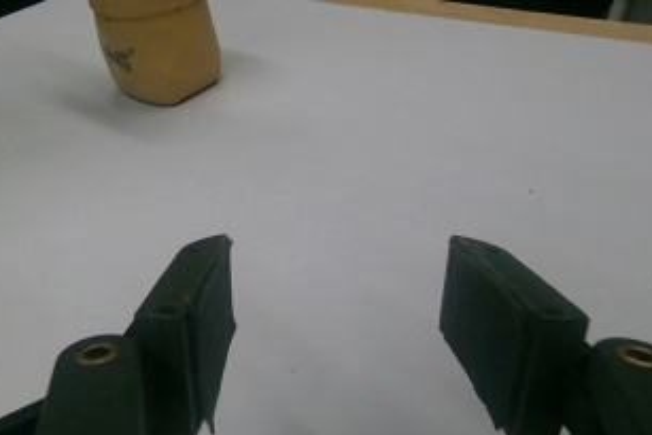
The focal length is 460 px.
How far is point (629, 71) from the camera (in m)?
0.280
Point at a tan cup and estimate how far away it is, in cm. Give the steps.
Position in the image: (158, 32)
Endpoints: (103, 51), (219, 51)
Apparent span = 219 - 103 = 116 px
Physical span: about 7.7 cm
Distance = focal length * physical span / apparent span = 460 * 7.7 / 116 = 30.5 cm
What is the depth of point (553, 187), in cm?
21.3
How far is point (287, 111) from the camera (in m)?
0.293
